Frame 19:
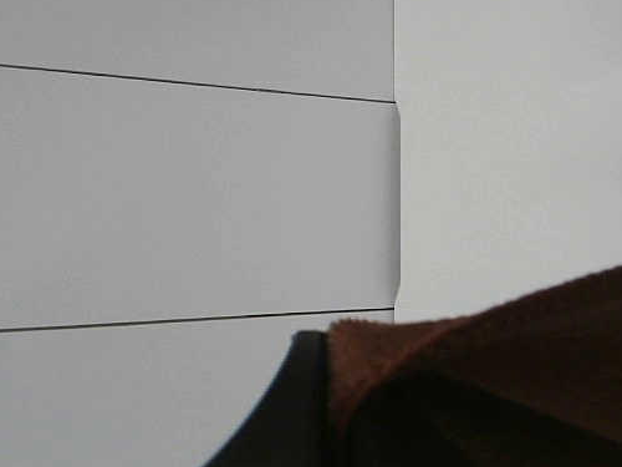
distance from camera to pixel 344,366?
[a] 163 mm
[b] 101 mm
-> b
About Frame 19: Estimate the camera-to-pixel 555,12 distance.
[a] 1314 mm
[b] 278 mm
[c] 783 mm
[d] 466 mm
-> c
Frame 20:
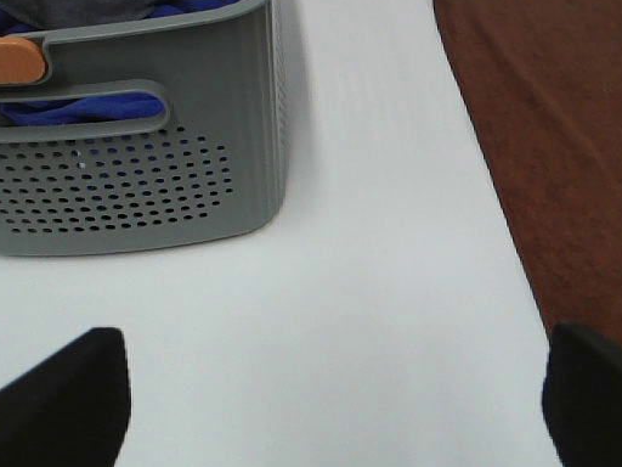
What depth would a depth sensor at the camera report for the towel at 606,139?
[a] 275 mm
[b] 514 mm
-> b
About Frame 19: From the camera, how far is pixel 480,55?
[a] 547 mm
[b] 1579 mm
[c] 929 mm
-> c
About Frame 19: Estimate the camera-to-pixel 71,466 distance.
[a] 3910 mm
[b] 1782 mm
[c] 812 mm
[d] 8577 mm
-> c
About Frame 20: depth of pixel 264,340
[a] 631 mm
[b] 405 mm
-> b
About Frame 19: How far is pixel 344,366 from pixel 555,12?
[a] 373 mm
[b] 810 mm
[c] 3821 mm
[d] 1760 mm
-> b
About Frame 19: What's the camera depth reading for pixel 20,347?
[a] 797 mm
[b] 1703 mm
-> a
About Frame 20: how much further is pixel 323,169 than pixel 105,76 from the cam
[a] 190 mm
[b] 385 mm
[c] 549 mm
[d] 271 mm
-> a
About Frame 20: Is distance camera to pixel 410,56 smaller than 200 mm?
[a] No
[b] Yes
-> a
